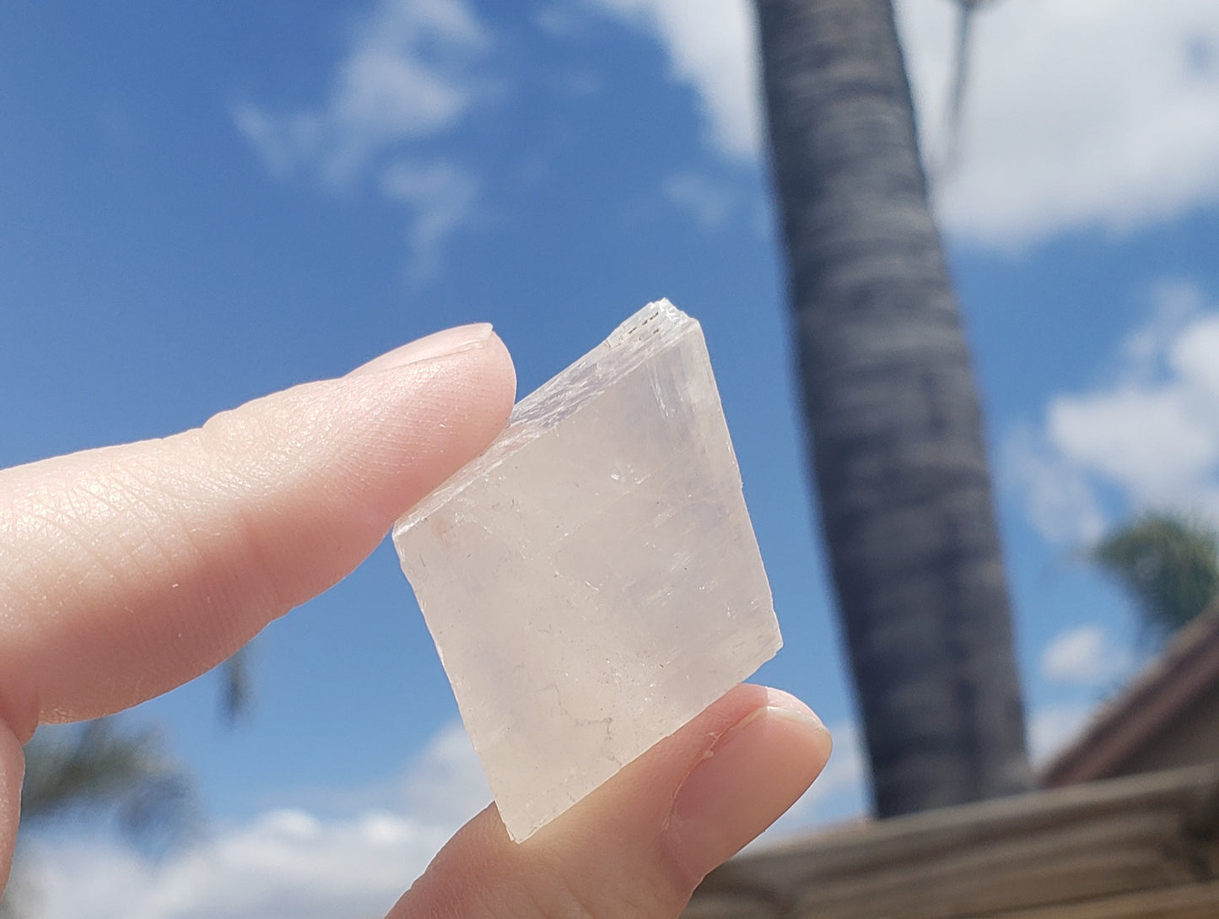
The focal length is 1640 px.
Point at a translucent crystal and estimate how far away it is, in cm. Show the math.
Position in the image: (595, 570)
Endpoints: (518, 837), (668, 304)
Apparent size = sqrt((668 - 518)**2 + (837 - 304)**2) = 554 px
Real size ~ 4.2 cm
Distance = focal length * real size / apparent size = 1640 * 4.2 / 554 = 12.4 cm
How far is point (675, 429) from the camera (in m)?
0.13
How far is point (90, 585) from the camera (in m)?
0.11
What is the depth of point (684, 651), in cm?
12.5
